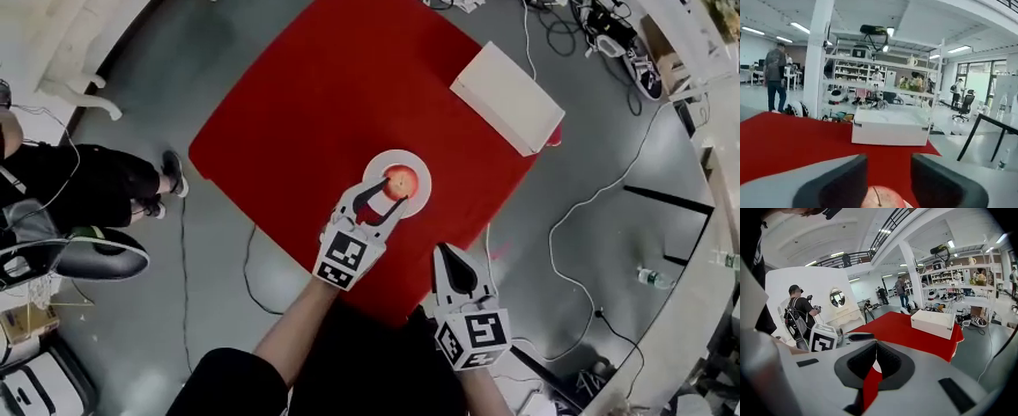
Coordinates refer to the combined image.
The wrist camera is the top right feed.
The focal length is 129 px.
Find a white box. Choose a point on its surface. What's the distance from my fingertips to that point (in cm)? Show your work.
Where the fingertips would meet: at (897, 151), depth ≈ 11.0 cm
White box: at (890, 128), depth ≈ 39.4 cm
Forward = object depth - fingertip depth = 39.4 - 11.0 = 28.4 cm
Right of the fingertips ≈ -0.1 cm
Down from the fingertips ≈ 6.3 cm
Straight-line distance = sqrt(forward^2 + right^2 + down^2) = sqrt(28.4^2 + (-0.1)^2 + 6.3^2) = 29.1 cm
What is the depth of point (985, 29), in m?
2.54
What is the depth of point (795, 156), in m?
0.27
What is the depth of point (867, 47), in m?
2.23
